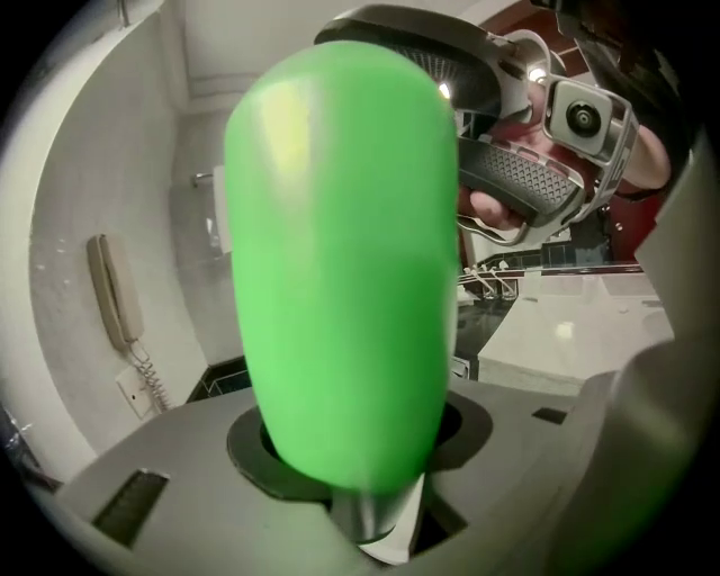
Please estimate how far the point at 225,318 lies from the point at 492,371. In cm, please. Answer in JSON.
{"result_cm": 95.1}
Please estimate how far the point at 471,333 lies from the green bottle at 343,260. In cm, please. Answer in JSON.
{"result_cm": 70.9}
Please estimate how far the point at 372,353 lies from the point at 307,261. In cm, please. Answer in JSON.
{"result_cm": 2.6}
Please estimate how far the point at 218,205 lies from the point at 206,263. In cm, please. Answer in JSON.
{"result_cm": 22.8}
Does the point at 206,263 or the green bottle at 343,260 sit farther from the camera? Answer in JSON.
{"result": "point at 206,263"}
Say whether the point at 218,205 sits closer to the lens than the point at 225,318 does. Answer in JSON.
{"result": true}
Report the depth value at the point at 307,261. In cm, please. Answer in JSON.
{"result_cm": 3.6}
Distance of the point at 372,353 from camera < 6.1 cm? Answer in JSON.
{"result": true}
